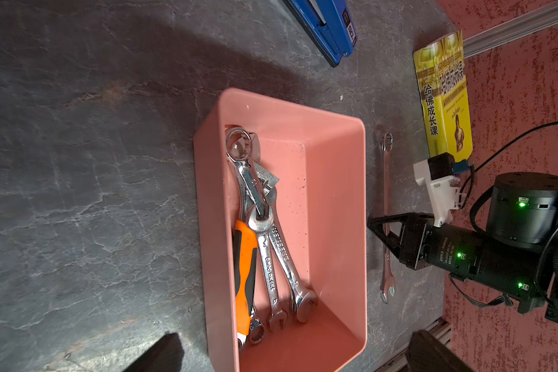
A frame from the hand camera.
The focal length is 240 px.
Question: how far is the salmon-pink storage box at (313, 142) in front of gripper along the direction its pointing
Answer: approximately 23.2 cm

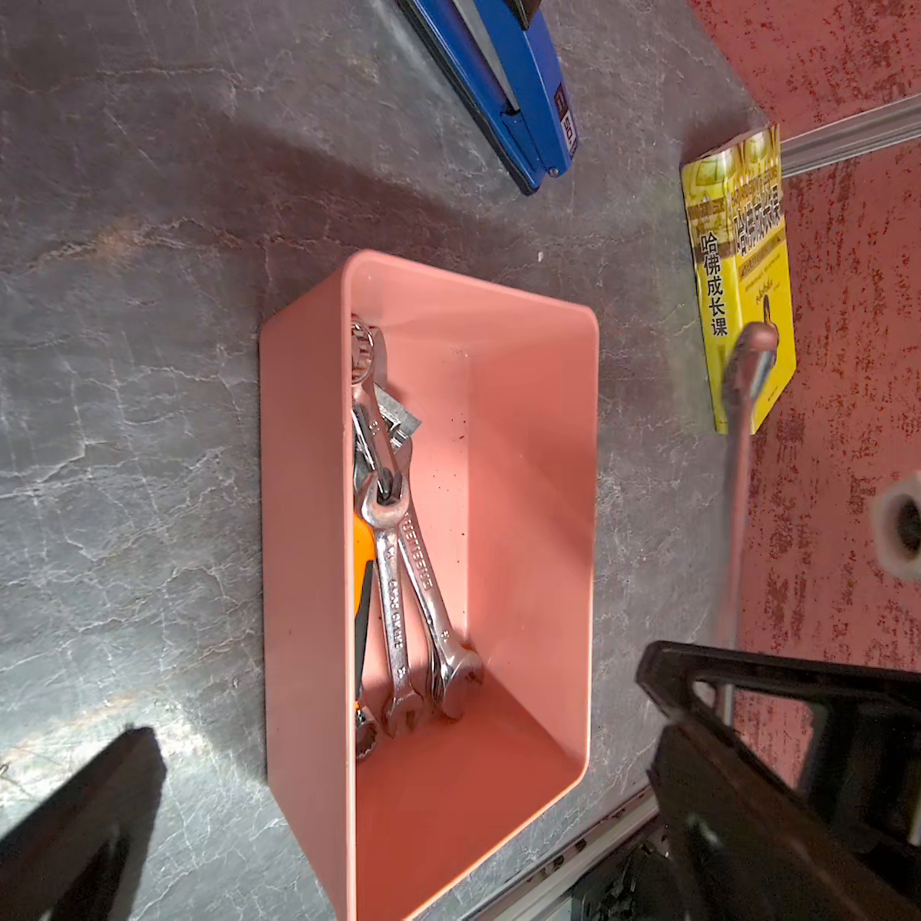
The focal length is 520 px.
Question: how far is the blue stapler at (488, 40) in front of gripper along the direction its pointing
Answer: approximately 29.0 cm

